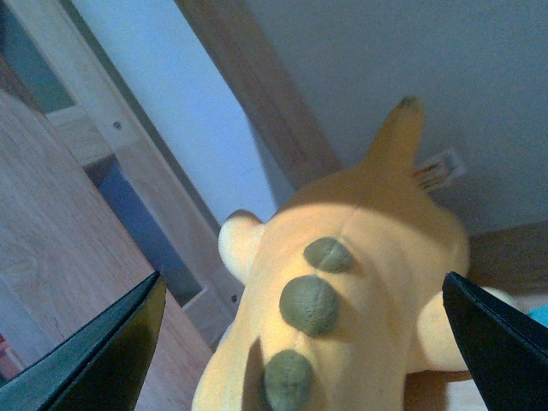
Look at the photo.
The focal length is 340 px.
Q: How far is point (114, 384) from me, looking through this camera in m? Digits only.
A: 0.075
Q: Taking depth into account, what's the distance between point (169, 200) and point (73, 252) in m? Digits only.
A: 0.369
Q: From where this photo was taken, how far away is point (175, 174) in m? Digits only.
A: 0.600
